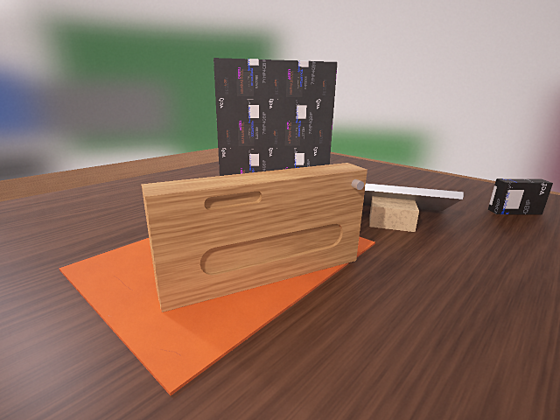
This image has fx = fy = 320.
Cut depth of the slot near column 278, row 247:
0.004 meters
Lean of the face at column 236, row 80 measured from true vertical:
0°
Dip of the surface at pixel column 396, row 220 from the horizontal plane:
90°
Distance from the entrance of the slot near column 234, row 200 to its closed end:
0.005 meters
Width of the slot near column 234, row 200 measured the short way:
0.011 meters
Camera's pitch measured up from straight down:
69°
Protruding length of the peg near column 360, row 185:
0.008 meters
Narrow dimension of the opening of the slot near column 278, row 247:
0.027 meters
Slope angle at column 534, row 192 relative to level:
90°
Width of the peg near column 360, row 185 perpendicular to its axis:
0.009 meters
